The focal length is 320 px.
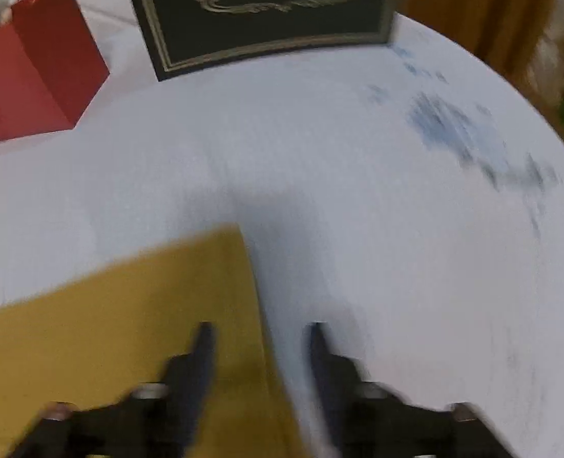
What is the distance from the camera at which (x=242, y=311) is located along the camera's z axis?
17.5 cm

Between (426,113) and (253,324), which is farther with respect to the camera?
(426,113)

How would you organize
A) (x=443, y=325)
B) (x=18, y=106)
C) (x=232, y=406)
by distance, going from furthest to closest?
(x=18, y=106) → (x=443, y=325) → (x=232, y=406)

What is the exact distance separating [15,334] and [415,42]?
0.527 m

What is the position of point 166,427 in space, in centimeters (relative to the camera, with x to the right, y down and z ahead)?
(-3.0, 5.3, 6.8)

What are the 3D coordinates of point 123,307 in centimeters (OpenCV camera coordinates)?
(-9.8, 4.8, 17.4)

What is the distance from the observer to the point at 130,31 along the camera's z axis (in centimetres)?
36.1

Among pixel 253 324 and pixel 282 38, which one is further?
pixel 282 38

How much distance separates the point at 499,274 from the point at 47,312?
0.325 m

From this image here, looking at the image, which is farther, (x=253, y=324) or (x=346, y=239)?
(x=346, y=239)

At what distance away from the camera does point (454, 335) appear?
0.559 ft

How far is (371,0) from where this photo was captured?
0.871ft

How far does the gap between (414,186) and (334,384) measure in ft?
0.584

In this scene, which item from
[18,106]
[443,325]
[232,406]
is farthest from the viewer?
[18,106]

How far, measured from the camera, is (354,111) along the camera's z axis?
0.260m

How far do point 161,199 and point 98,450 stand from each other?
7.08 inches

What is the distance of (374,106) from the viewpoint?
26.6 cm

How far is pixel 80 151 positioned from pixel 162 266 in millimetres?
157

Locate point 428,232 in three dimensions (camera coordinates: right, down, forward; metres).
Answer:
(0.103, 0.001, 0.204)

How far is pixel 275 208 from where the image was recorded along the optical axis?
0.695 feet

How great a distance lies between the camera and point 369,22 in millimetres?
292

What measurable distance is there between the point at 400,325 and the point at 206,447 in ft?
0.436

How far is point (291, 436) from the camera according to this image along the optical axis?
0.144 metres
